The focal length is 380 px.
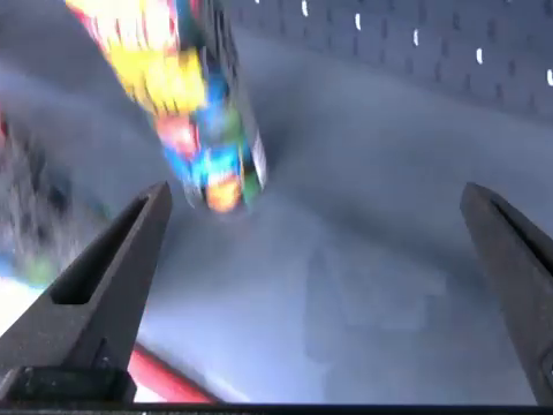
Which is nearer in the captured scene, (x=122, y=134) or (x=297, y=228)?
(x=297, y=228)

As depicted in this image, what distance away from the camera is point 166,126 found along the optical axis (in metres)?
0.184

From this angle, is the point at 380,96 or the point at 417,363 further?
the point at 380,96

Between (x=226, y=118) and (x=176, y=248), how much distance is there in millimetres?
103

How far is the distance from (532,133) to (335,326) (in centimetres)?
20.7

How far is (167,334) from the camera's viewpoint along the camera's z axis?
22.0 centimetres

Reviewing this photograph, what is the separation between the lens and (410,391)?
0.194 m

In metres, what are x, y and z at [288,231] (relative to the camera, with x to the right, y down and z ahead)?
(0.008, 0.016, 0.248)

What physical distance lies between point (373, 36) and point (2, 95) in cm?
33.6

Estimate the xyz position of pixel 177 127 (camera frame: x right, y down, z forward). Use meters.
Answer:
(-0.048, -0.039, 0.184)

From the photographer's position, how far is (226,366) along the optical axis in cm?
20.9

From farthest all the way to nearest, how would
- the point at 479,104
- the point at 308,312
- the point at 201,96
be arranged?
the point at 479,104
the point at 308,312
the point at 201,96

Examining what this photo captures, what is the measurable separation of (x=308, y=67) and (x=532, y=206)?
8.04 inches

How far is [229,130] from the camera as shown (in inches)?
7.73

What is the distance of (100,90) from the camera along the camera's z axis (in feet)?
1.113

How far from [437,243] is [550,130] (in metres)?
0.135

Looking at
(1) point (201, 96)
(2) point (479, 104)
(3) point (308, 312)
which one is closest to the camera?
(1) point (201, 96)

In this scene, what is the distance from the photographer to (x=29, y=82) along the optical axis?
35.4 cm

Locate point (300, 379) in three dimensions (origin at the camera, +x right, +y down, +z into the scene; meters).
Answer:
(0.013, 0.093, 0.202)

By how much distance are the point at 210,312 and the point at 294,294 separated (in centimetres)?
5.1

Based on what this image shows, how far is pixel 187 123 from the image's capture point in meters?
0.181

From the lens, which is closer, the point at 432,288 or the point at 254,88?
the point at 432,288

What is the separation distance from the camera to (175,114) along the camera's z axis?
0.572ft
